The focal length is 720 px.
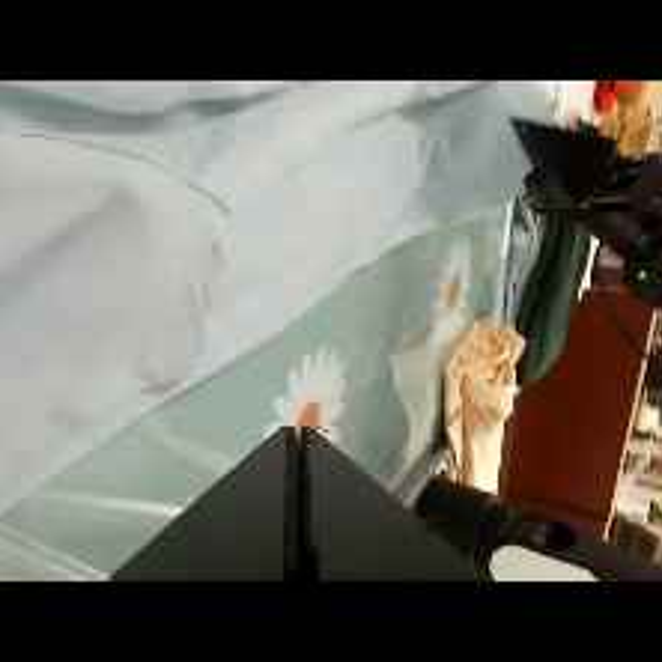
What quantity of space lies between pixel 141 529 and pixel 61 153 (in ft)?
0.623

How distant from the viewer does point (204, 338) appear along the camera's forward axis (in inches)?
14.80

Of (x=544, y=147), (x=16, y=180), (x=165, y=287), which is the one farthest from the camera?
(x=544, y=147)

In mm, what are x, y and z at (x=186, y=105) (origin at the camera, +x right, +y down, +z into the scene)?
(-66, -104, 329)

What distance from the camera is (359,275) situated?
541 millimetres

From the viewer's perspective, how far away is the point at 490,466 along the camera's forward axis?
90.1 centimetres

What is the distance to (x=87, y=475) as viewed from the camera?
1.039 ft

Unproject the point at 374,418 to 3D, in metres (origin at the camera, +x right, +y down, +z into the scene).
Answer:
(0.038, 0.077, 0.629)

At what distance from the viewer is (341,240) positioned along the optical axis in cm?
49.9

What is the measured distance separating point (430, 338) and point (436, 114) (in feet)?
0.752

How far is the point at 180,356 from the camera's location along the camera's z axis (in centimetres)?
36.0

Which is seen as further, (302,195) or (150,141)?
(302,195)

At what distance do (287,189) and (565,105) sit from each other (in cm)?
81.9

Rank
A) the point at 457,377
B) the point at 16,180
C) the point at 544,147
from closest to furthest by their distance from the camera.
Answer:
the point at 16,180
the point at 544,147
the point at 457,377

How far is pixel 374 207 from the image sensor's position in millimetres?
537

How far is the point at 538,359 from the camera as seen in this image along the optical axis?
107.3cm

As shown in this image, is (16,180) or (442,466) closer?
(16,180)

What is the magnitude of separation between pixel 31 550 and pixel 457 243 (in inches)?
21.73

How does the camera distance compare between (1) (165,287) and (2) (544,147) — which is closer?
(1) (165,287)

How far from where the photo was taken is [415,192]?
1.992 feet

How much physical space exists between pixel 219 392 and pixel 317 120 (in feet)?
0.579

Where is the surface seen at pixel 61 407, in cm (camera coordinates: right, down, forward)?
(-11.3, 3.2, 29.6)

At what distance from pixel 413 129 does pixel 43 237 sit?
0.374 meters
